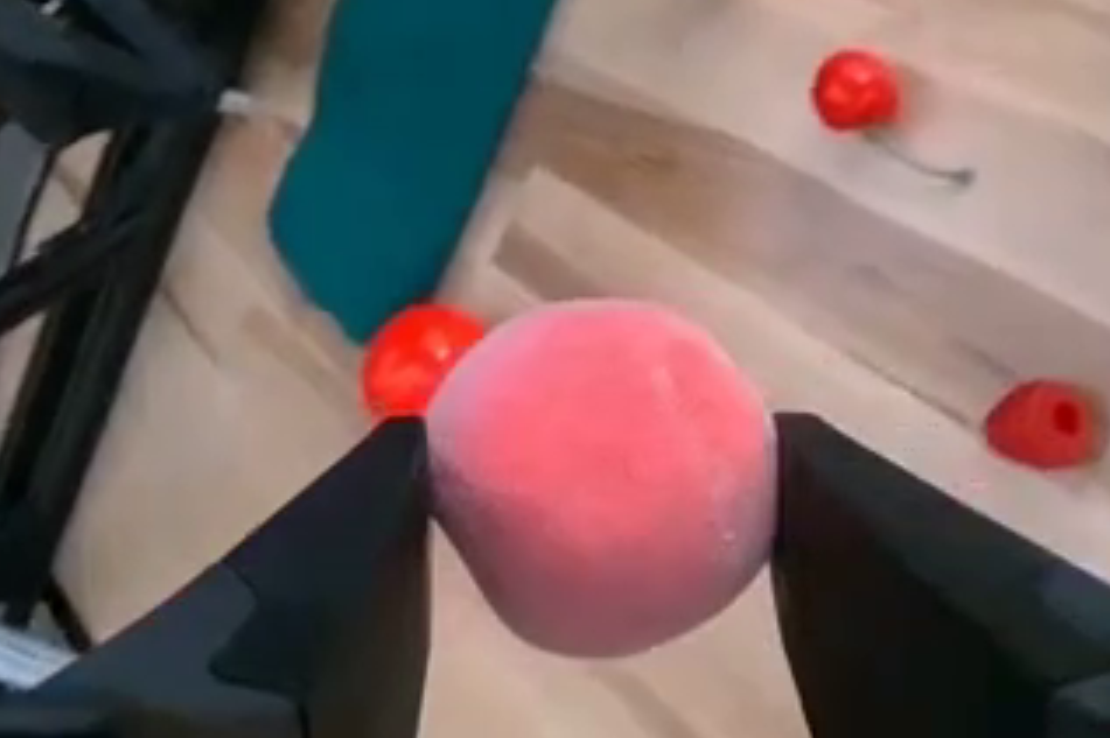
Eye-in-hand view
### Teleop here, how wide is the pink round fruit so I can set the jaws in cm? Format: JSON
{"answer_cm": 3.0}

